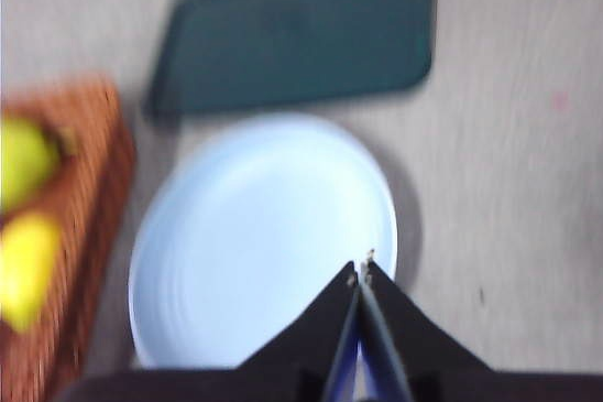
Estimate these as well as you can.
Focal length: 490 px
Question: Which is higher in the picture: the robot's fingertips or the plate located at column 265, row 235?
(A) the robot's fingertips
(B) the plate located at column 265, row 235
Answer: (B)

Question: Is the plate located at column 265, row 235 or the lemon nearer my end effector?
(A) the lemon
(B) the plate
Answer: (B)

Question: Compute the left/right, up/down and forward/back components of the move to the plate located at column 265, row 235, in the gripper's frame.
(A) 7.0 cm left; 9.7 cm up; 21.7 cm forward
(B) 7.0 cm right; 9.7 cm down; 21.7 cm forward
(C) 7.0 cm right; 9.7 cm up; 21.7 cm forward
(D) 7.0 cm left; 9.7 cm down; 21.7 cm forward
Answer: (D)

